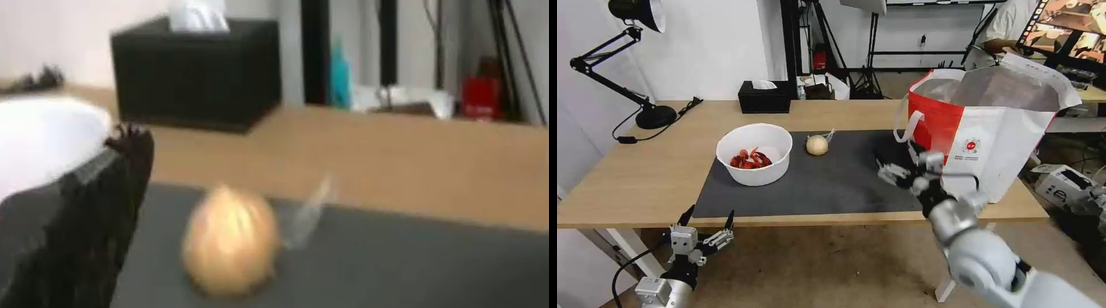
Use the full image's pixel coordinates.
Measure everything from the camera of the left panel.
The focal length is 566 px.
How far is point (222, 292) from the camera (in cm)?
44.6
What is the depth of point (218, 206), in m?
0.447
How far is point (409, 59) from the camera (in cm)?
194.1
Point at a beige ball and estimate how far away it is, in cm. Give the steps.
Position in the image: (230, 255)
Edges: (186, 229), (275, 259)
Size in the image = √((275 − 186)² + (259 − 229)²) = 94 px
Real size ≈ 7.3 cm
Depth = focal length × real size / size in the image = 566 × 7.3 / 94 = 44.0 cm
